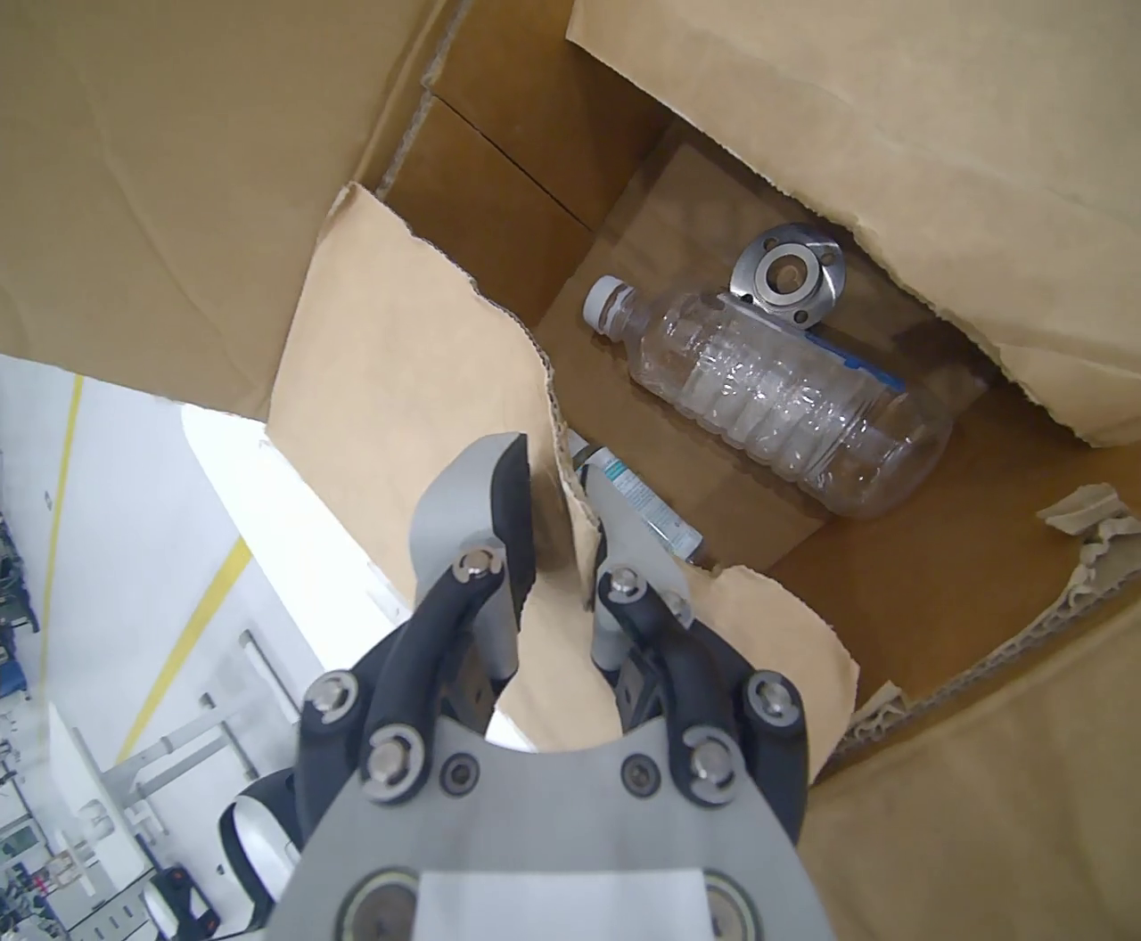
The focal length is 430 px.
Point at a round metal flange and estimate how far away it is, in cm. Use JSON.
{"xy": [790, 273], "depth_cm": 22.7}
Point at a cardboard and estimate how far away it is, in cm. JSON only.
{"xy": [972, 138], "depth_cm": 9.8}
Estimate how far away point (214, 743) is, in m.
1.909
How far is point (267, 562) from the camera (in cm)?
49.0
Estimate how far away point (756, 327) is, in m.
0.225
